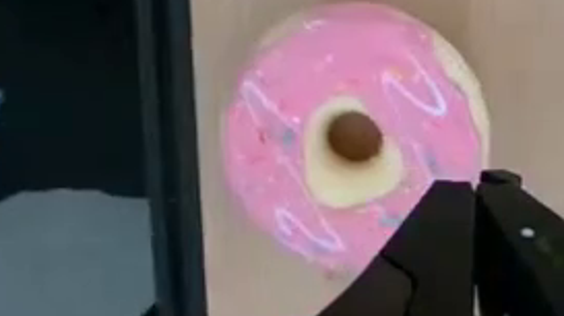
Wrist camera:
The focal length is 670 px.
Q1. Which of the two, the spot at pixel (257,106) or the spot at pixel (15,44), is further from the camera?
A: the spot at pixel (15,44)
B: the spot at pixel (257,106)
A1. A

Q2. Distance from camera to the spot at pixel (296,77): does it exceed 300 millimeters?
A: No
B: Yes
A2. A

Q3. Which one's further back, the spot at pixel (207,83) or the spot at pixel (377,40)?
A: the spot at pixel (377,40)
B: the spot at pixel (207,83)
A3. B

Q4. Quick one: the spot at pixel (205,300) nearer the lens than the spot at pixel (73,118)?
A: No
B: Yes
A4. B

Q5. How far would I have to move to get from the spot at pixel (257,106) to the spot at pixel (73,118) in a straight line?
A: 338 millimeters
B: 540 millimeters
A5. A

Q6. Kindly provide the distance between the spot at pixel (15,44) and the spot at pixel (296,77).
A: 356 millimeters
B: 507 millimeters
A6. A

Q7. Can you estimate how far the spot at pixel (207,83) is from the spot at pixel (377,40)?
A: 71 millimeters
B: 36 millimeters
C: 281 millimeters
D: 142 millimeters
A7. A

